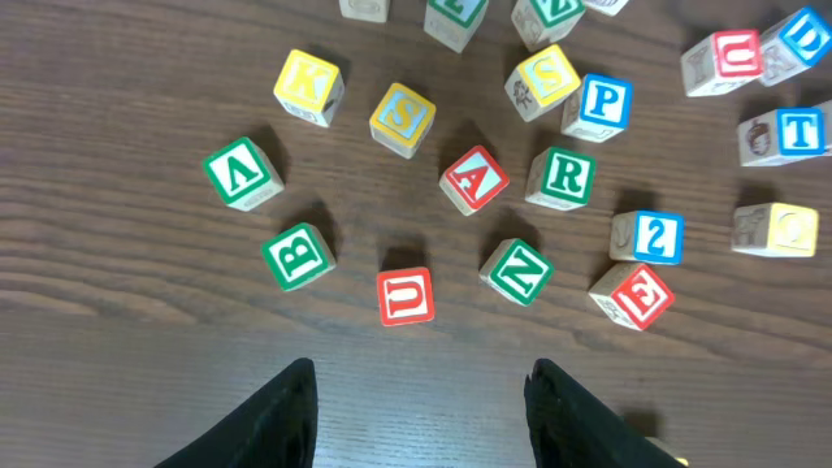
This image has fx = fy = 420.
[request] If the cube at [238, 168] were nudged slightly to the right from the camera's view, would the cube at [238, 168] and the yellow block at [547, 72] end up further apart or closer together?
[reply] closer together
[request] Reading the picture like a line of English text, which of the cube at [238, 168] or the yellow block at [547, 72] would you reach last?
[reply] the yellow block
